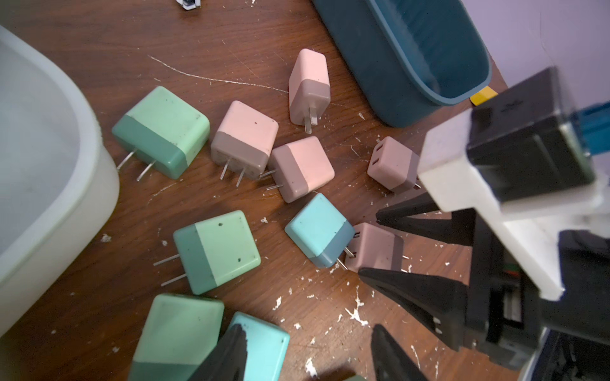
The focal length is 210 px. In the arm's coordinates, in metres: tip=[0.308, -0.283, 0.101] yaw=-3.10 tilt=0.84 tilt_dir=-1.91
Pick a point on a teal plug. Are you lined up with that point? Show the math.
Teal plug: at (264, 343)
Going straight down, the gripper lands at: (265, 306)
Offset right in the picture: about -0.005 m
Offset up in the picture: about -0.018 m
Picture right, in the arm's axes = (cos(yaw), sin(yaw)) = (cos(-3.10), sin(-3.10)) = (-0.999, -0.042)
Picture up, in the arm's axes = (-sin(yaw), cos(yaw)) = (0.042, -0.999)
Move = offset right * picture right + offset up * picture up = -0.005 * (-0.999, -0.042) + (-0.018) * (0.042, -0.999) = (0.004, 0.018) m
Goal = tip + move = (0.308, -0.283) + (0.004, 0.018) = (0.312, -0.265) m
Distance to move = sqrt(0.004^2 + 0.018^2) = 0.018 m
Lined up (within 0.02 m)? 0.018 < 0.02, so yes
